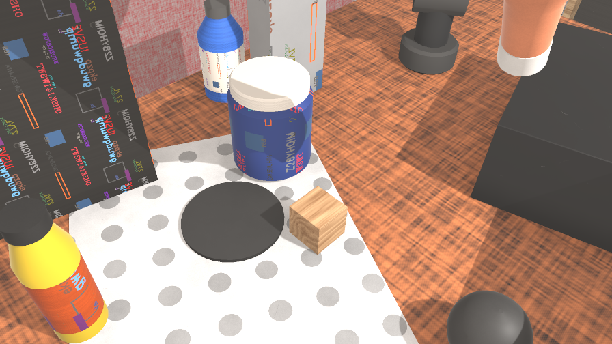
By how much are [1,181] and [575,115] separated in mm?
527

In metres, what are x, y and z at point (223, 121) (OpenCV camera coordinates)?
(-0.102, -0.062, 0.600)

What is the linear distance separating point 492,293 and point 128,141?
0.352m

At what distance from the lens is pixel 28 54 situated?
1.231 feet

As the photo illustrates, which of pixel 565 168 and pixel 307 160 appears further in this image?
pixel 307 160

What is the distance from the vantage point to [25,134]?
41.3cm

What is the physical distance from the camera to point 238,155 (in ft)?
1.692

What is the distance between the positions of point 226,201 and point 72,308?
0.589 feet

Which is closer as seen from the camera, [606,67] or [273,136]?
[273,136]

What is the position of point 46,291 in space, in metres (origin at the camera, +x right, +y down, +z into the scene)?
(-0.180, 0.083, 0.338)

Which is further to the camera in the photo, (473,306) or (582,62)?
(582,62)

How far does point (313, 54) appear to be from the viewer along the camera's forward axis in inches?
23.86

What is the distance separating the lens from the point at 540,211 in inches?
19.02

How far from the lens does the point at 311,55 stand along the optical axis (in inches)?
23.80

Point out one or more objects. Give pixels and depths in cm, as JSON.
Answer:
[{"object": "bottle", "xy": [219, 48], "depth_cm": 57.3}, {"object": "block", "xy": [317, 219], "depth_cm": 44.0}, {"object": "coaster", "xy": [232, 222], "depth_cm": 48.0}]

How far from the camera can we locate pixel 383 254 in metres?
0.462

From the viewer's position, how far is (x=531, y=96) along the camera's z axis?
1.583 feet

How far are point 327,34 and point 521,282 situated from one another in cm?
47.6
